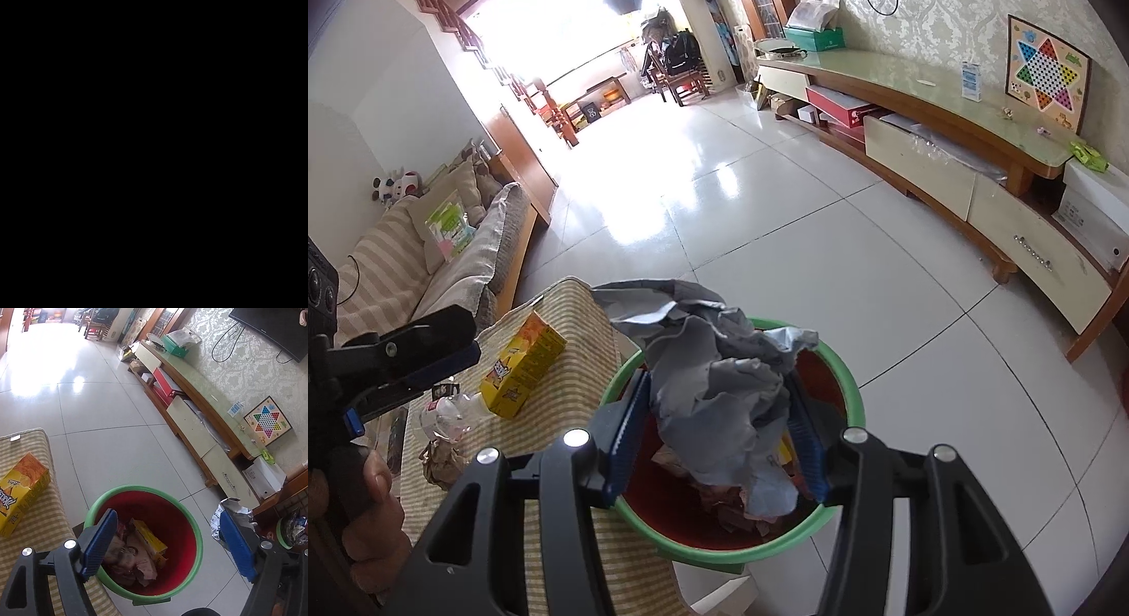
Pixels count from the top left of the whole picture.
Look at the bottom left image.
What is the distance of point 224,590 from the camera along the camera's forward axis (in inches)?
25.87

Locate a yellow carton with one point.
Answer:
(16, 495)

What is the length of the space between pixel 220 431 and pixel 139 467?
53.7cm

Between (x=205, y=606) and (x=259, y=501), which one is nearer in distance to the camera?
(x=205, y=606)

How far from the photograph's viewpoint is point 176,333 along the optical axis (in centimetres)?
135.2

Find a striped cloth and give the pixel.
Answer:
(35, 544)

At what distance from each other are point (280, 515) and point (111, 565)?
4.222ft

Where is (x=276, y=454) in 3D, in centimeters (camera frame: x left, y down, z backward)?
(-91.1, -6.9, -99.0)

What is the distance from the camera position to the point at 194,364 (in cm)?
141.0

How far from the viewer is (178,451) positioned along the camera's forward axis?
3.827ft

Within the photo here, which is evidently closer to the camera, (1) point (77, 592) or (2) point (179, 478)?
(1) point (77, 592)

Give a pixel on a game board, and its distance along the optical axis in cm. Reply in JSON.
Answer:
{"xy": [268, 421], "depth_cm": 97.6}

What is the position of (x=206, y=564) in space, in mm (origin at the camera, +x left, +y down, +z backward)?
(-271, 554, -727)

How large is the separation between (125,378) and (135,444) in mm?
899

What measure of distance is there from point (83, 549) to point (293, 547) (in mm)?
1282

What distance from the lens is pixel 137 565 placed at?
13.01 inches

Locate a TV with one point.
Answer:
(275,324)

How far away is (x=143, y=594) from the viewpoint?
0.730ft

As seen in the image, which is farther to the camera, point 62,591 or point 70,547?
point 70,547

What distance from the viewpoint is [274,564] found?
0.169 ft

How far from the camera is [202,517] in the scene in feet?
2.99
